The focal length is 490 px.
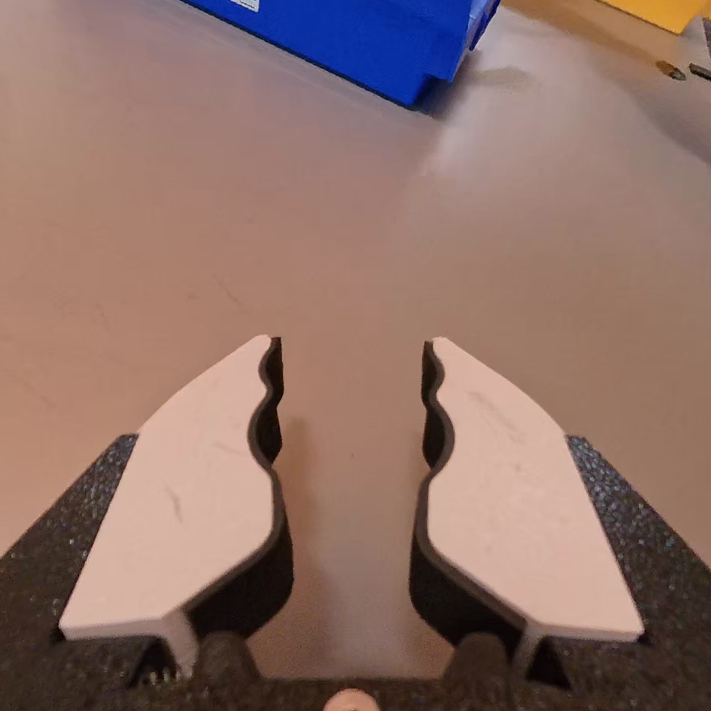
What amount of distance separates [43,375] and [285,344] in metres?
0.087

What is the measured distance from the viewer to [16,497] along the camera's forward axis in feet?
0.478

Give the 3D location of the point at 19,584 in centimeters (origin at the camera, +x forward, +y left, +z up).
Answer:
(6.4, 4.5, -3.1)

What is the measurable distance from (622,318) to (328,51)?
0.245 metres

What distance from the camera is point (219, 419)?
95 millimetres

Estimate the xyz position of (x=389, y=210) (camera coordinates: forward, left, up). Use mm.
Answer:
(272, -18, 77)

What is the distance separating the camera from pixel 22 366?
0.556 feet

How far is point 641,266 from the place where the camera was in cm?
30.7

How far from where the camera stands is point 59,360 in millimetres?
174

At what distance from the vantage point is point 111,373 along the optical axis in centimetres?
17.7

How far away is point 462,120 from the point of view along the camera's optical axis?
351mm

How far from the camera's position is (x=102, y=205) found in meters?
0.221

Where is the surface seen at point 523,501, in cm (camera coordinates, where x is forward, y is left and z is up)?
(7.7, -2.7, -2.4)

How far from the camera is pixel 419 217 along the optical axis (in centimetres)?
27.6

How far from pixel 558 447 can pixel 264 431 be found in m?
0.056
